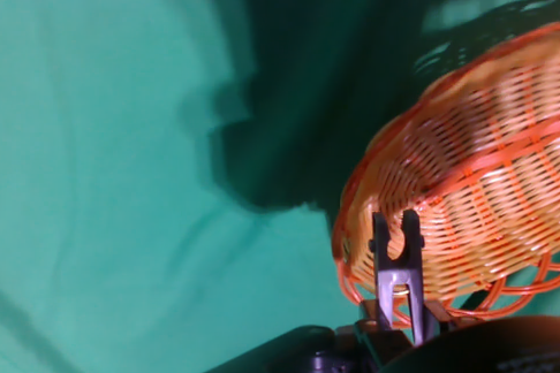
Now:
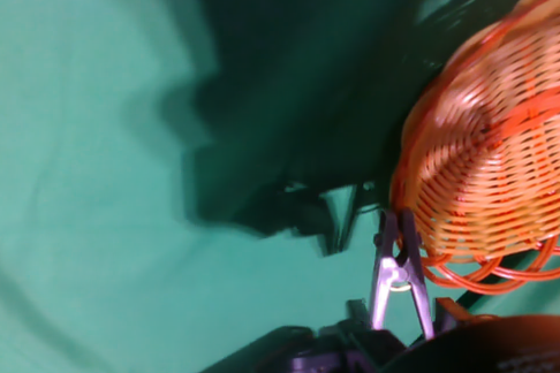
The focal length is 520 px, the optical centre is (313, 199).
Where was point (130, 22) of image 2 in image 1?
[115, 135]
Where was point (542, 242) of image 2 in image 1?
[491, 283]
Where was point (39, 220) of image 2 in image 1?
[58, 286]
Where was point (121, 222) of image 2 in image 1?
[123, 284]
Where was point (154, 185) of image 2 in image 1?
[147, 254]
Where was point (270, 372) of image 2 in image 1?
on the gripper
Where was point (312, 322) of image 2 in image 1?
hidden
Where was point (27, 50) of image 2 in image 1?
[40, 162]
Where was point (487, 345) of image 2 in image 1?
on the gripper
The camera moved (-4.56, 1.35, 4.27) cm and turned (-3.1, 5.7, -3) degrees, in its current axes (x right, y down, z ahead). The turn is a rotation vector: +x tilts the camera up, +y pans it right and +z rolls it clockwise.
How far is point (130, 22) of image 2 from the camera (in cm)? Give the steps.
Match in image 1: (115, 135)
Lens distortion: small
With the camera's turn undone = (115, 135) rotated by (3.1, -5.7, 3) degrees = (56, 90)
Shift in x = 56 − 130 = -74 px
Pixels from centre = 56 − 313 = -257 px
Depth = (focal length × move right − pixels from centre × move ahead) / shift = (520 × (-4.56) − (-257) × 4.27) / (-74) = (-2371.2 − (-1097.39)) / (-74) = -1273.81 / (-74) = 17.2 cm
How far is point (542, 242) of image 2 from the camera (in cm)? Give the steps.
Match in image 1: (491, 283)
Lens distortion: small
With the camera's turn undone = (491, 283) rotated by (3.1, -5.7, 3) degrees = (430, 260)
Shift in x = 430 − 542 = -112 px
Pixels from centre = 430 − 313 = 117 px
Depth = (focal length × move right − pixels from centre × move ahead) / shift = (520 × (-4.56) − 117 × 4.27) / (-112) = (-2371.2 − 499.59) / (-112) = -2870.79 / (-112) = 25.6 cm
